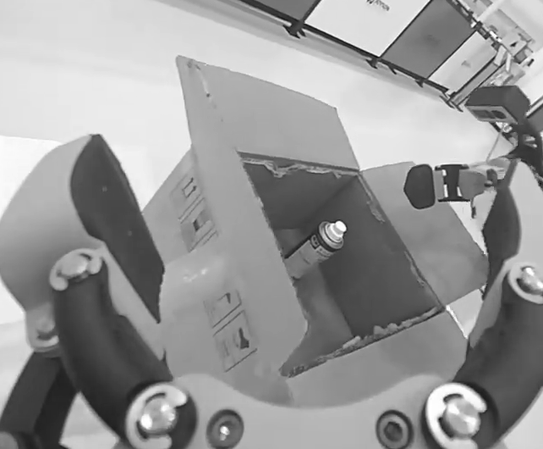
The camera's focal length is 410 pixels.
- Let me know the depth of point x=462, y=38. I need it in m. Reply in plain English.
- Roughly 4.01 m.
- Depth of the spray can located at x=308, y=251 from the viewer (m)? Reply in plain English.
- 0.59 m.
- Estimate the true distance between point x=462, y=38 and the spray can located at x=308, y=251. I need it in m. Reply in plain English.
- Best guess: 4.49 m.
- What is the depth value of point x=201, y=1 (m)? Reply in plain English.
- 2.44 m or so.
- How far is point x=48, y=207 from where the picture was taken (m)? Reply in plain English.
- About 0.09 m.
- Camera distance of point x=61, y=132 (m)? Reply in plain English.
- Close to 1.31 m.
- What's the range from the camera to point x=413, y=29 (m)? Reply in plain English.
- 3.62 m.
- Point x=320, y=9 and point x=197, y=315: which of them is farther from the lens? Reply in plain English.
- Farther: point x=320, y=9
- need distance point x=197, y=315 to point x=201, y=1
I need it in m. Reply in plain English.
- It's about 2.57 m.
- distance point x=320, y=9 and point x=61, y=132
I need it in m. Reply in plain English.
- Just about 2.41 m.
